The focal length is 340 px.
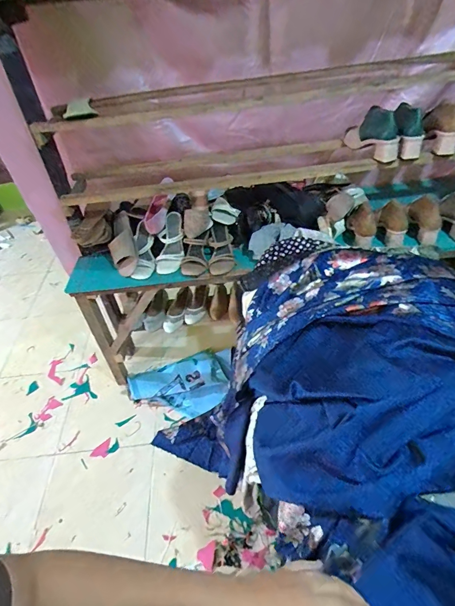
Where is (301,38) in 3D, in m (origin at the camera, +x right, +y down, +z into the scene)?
(0.211, -0.750, 0.959)

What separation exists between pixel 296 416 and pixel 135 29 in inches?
39.45

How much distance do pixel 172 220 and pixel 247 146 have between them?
37.0cm

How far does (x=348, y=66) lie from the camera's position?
0.99 meters

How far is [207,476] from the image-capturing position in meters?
1.22

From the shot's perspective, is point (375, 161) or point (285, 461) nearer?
point (285, 461)

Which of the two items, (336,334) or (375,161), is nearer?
(336,334)

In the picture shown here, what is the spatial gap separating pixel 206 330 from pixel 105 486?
786 millimetres

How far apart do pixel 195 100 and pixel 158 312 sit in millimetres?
827

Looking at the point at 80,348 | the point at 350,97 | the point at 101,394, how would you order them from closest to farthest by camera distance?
the point at 350,97
the point at 101,394
the point at 80,348

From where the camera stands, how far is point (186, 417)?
1.37m

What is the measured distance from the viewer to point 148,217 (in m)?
1.14

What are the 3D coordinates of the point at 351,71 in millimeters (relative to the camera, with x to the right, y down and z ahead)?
(366, -688, 1003)

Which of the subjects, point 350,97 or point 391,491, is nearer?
point 391,491

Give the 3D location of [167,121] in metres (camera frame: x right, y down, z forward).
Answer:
(-0.188, -0.569, 1.060)

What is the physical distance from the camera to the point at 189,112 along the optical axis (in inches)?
41.48

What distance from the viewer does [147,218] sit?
44.73 inches

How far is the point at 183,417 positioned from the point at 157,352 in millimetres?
420

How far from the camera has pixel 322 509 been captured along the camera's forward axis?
563 millimetres

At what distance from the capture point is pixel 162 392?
1.43 meters

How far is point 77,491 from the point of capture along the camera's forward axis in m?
1.24

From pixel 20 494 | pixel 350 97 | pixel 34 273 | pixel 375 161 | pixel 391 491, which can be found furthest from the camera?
pixel 34 273

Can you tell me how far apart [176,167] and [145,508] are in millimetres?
1172
